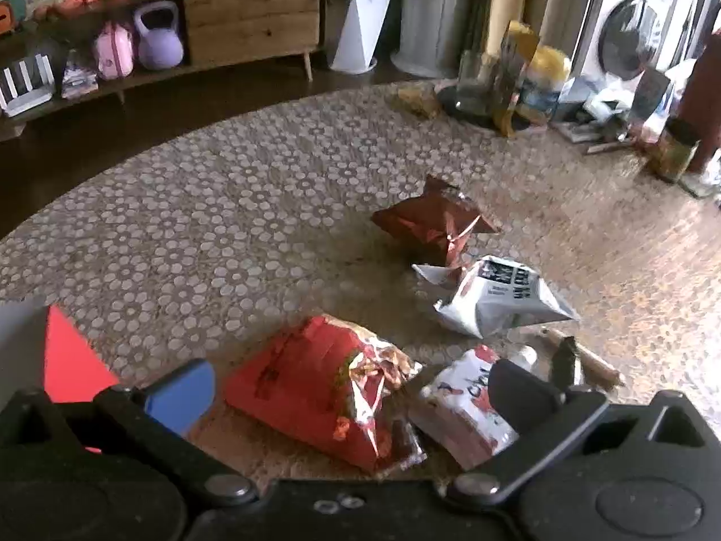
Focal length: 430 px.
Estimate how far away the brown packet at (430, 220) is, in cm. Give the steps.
True span: about 6.3 cm
Opposite edges: (412, 198), (460, 255)
Apparent span = sqrt((460 - 412)^2 + (255 - 198)^2) = 75 px
Depth = focal length * true span / apparent span = 430 * 6.3 / 75 = 36.1 cm
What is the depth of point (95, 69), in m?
1.237
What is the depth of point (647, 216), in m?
0.448
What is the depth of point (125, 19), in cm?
118.8
